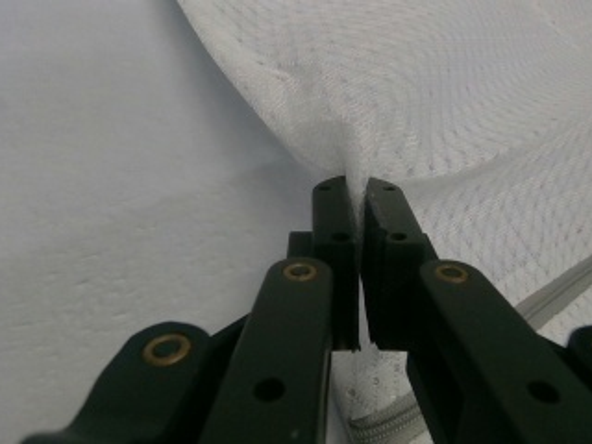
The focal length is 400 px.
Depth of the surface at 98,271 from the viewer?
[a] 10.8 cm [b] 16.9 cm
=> a
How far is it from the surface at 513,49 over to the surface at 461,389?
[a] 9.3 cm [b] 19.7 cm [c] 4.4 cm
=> b
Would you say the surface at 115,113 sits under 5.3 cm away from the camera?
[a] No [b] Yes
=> a
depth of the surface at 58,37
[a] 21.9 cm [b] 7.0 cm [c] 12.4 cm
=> c
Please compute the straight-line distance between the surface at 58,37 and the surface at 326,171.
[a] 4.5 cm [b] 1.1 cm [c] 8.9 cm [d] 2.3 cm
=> c
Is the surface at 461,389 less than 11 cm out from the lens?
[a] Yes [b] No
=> a
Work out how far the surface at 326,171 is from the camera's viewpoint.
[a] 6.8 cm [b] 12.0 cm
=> b
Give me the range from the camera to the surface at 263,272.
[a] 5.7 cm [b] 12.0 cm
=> b
